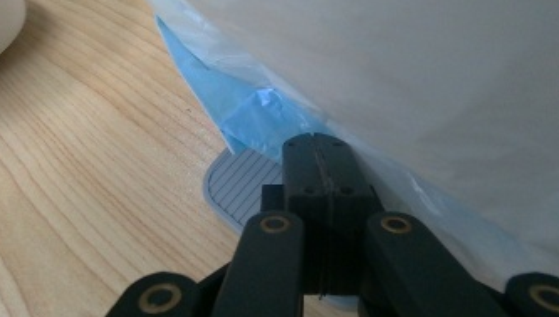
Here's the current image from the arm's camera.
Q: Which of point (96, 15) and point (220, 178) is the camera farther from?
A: Point (96, 15)
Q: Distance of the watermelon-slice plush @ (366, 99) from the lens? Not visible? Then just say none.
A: none
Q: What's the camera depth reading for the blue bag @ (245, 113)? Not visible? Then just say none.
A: 134 mm
